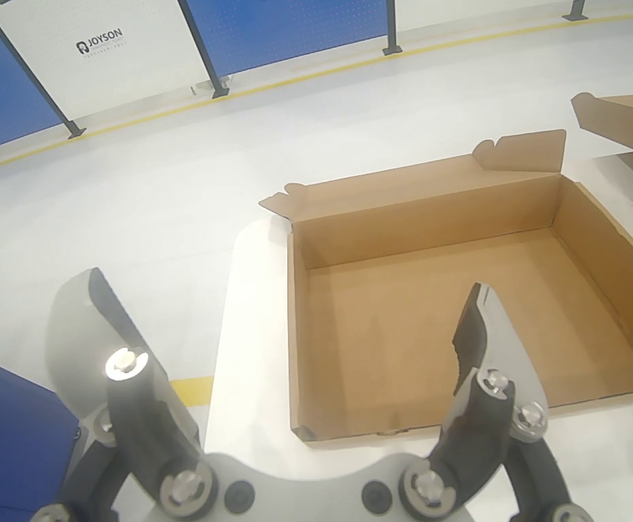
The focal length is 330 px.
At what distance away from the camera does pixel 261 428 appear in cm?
29.8

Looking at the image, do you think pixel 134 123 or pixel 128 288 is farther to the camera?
pixel 134 123

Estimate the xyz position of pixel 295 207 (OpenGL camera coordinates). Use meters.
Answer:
(-0.028, 0.072, -0.442)

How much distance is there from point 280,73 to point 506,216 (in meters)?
2.990

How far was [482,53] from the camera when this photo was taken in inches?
93.79

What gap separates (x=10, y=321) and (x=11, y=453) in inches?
40.17

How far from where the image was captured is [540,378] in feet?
0.915

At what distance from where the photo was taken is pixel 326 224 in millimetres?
383

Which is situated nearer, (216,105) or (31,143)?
(216,105)

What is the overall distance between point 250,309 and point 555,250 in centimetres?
35.8

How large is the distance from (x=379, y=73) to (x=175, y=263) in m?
2.054

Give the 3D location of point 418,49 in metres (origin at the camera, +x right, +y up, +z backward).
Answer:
(0.822, 1.712, -2.635)

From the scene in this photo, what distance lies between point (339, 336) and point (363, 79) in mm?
2603

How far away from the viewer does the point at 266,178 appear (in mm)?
1868

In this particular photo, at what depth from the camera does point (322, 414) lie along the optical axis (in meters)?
0.292

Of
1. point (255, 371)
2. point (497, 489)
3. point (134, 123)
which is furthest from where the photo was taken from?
point (134, 123)

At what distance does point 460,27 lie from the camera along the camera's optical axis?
2652 mm

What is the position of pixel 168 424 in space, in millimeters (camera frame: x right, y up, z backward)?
(-33, -37, -70)

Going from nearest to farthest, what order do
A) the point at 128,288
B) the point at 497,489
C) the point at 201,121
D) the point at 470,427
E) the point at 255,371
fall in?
1. the point at 470,427
2. the point at 497,489
3. the point at 255,371
4. the point at 128,288
5. the point at 201,121

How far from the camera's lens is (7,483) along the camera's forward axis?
0.789 metres

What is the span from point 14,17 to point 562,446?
3.721 metres

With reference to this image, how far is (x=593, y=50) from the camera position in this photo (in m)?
2.150

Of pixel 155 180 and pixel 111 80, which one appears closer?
pixel 155 180
